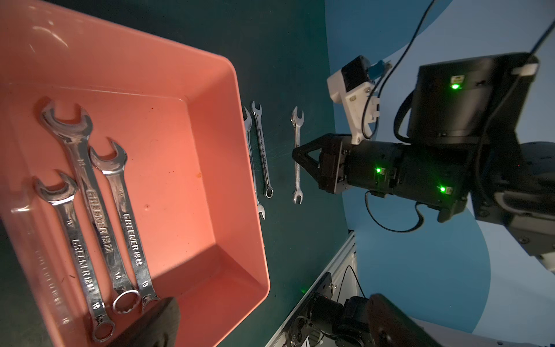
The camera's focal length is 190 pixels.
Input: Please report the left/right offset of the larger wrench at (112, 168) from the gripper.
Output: Left 0.148 m
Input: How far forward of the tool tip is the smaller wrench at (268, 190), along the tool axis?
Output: 0.232 m
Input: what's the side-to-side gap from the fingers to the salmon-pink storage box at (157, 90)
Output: Left 0.119 m
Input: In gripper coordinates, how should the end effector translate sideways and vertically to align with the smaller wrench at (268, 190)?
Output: Left 0.011 m, down 0.082 m
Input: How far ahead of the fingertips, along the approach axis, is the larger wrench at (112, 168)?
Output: 0.100 m
